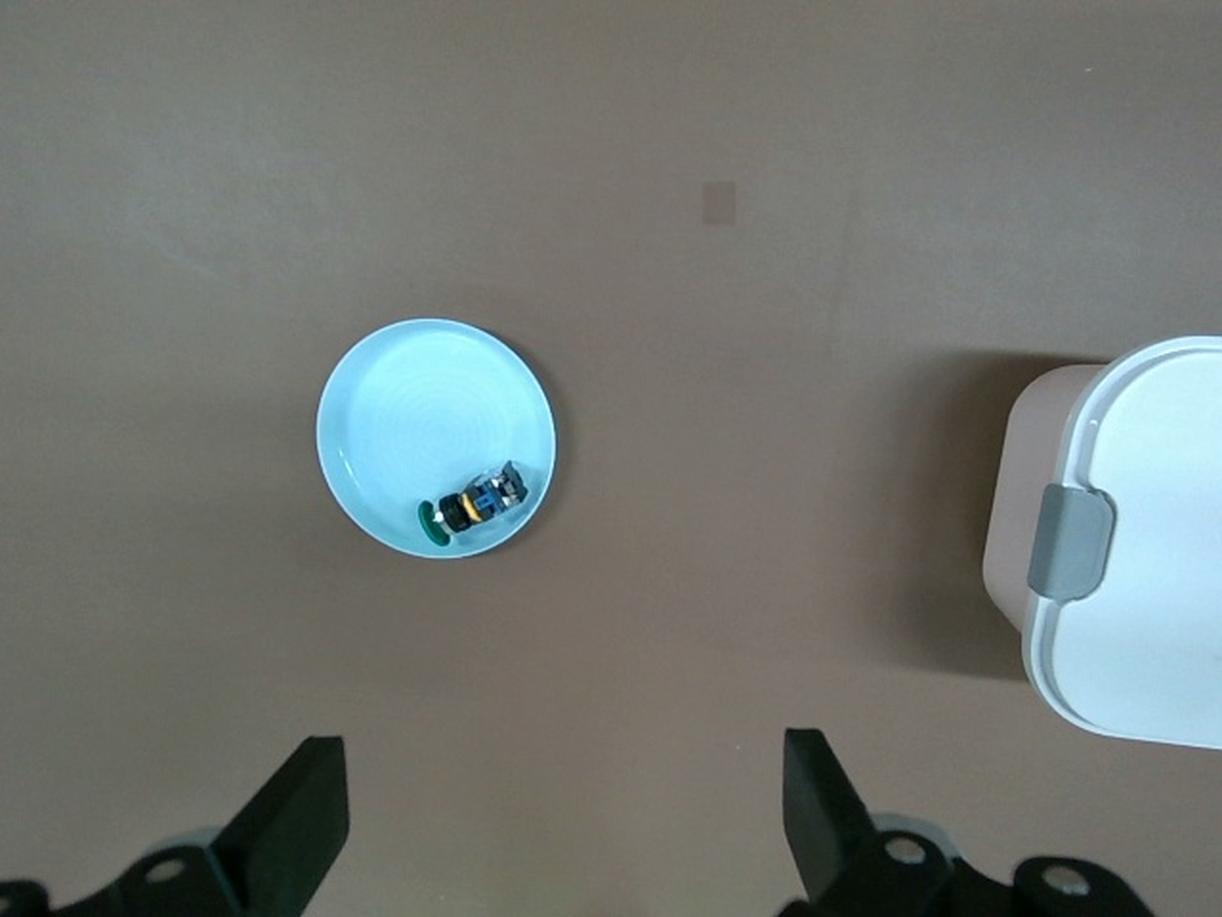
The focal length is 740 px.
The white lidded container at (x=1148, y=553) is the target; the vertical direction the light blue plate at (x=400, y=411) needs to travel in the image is down.
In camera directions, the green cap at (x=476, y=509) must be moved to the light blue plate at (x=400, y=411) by 65 millimetres to the left, 74 millimetres up and 27 millimetres forward.
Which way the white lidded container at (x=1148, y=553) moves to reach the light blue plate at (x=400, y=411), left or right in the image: left.
